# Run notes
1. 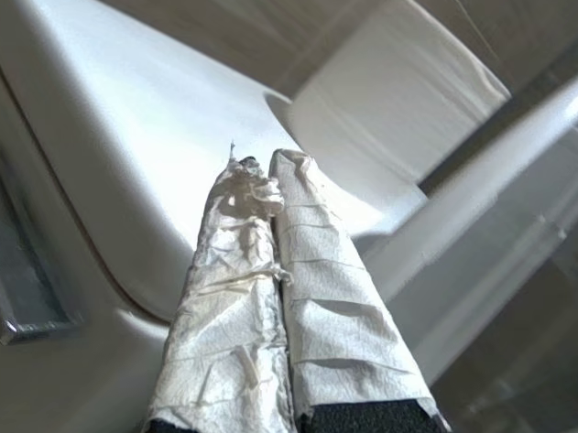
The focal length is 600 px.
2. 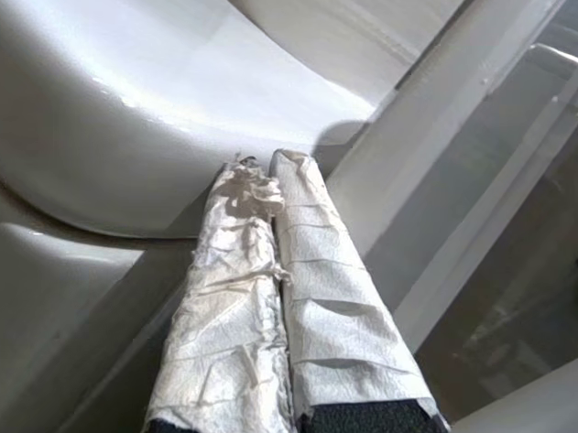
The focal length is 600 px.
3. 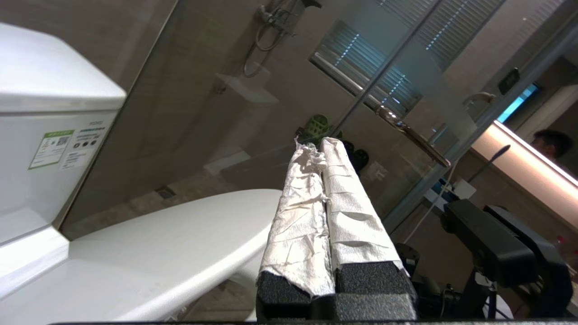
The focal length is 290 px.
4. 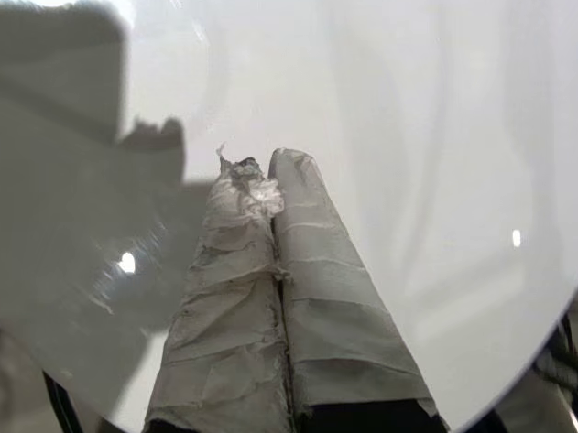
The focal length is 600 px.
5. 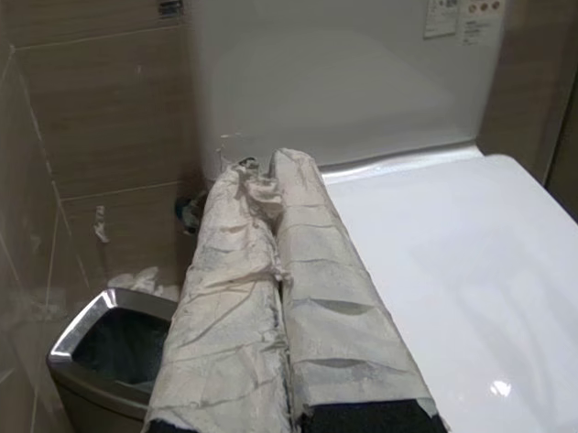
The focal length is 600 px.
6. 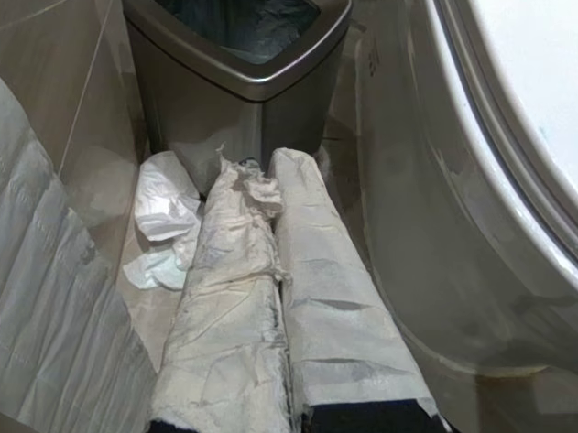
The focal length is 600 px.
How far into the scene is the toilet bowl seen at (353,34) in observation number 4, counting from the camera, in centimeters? about 27.1 cm
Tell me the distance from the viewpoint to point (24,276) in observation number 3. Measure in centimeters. about 46.1 cm
